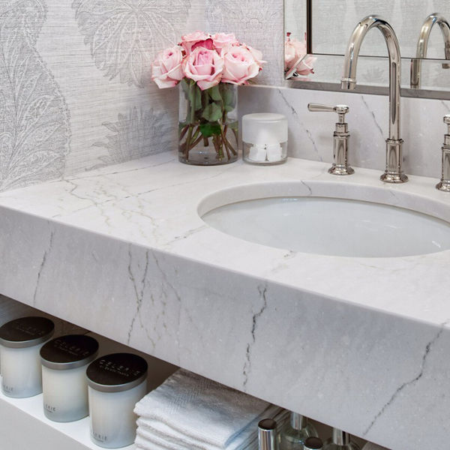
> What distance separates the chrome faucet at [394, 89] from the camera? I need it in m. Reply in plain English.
The chrome faucet at [394, 89] sits about 1.65 m away.
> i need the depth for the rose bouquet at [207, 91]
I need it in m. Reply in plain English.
It's 1.78 m away.
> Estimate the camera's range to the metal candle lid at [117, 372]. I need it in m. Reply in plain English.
I'd estimate 1.58 m.
